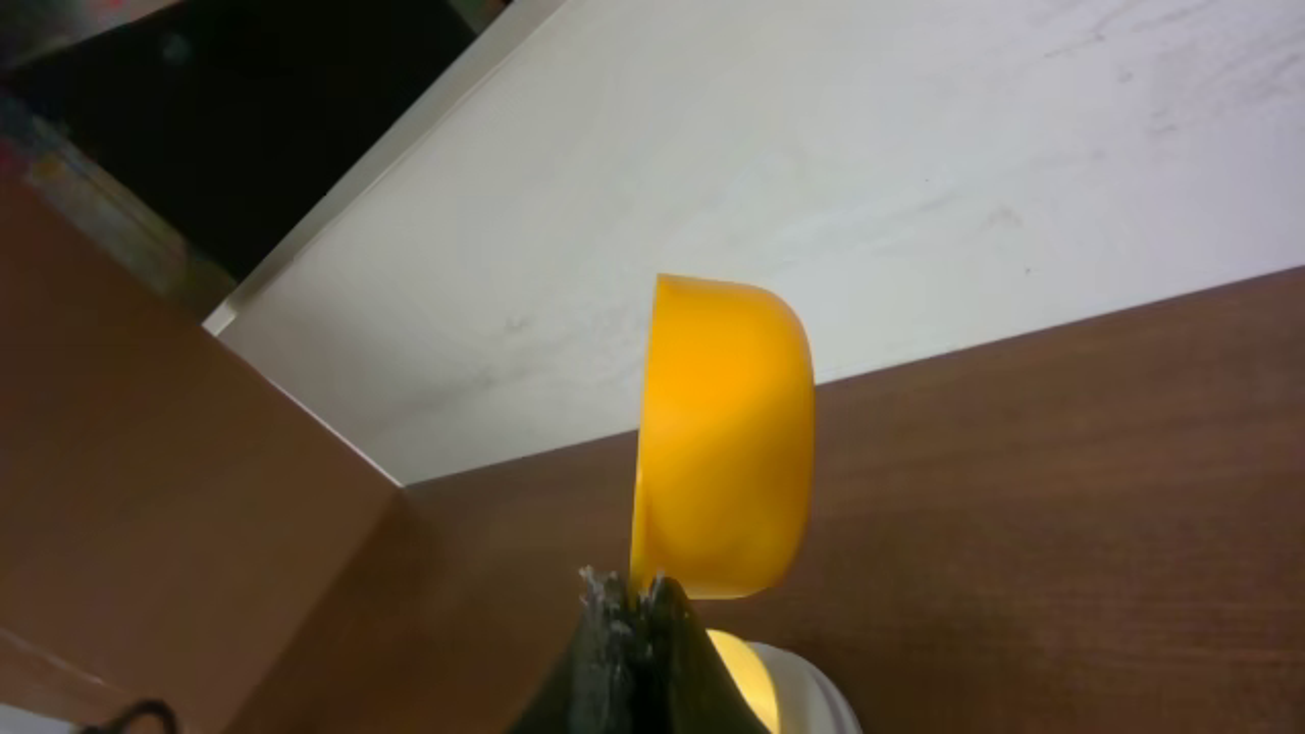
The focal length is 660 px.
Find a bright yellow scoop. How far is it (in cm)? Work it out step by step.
Location: (726, 427)
Endpoints: (712, 595), (740, 286)
Apparent size = √((740 - 712)² + (595 - 286)²) = 310 px
Physical size ≈ 5.5 cm
Distance = focal length · physical size / apparent size = 660 · 5.5 / 310 = 11.7 cm
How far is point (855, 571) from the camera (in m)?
0.42
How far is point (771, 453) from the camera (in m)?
0.11
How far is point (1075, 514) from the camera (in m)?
0.36
